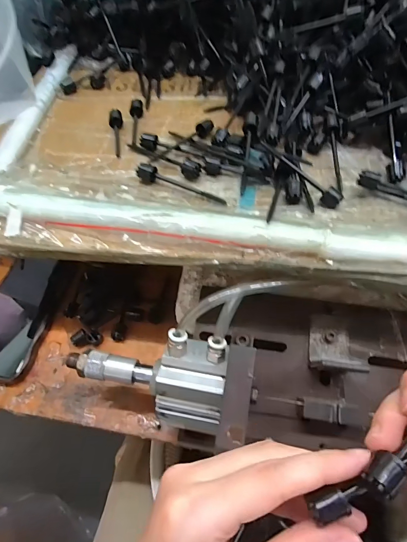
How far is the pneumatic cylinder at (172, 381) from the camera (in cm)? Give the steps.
Opposite edges: (65, 360), (251, 399)
Physical size ≈ 15.5 cm
Apparent size = √((251 − 65)² + (399 − 360)²) = 190 px
Focal length ≈ 330 px
Distance = focal length × physical size / apparent size = 330 × 15.5 / 190 = 26.9 cm
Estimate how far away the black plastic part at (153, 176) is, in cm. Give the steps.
Opposite edges: (139, 163), (226, 205)
Physical size ≈ 8.6 cm
Apparent size = √((226 − 139)² + (205 − 163)²) = 97 px
Distance = focal length × physical size / apparent size = 330 × 8.6 / 97 = 29.3 cm
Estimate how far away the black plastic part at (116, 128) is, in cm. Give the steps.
Opposite edges: (116, 108), (116, 157)
Physical size ≈ 5.1 cm
Apparent size = 157 − 108 = 49 px
Distance = focal length × physical size / apparent size = 330 × 5.1 / 49 = 34.3 cm
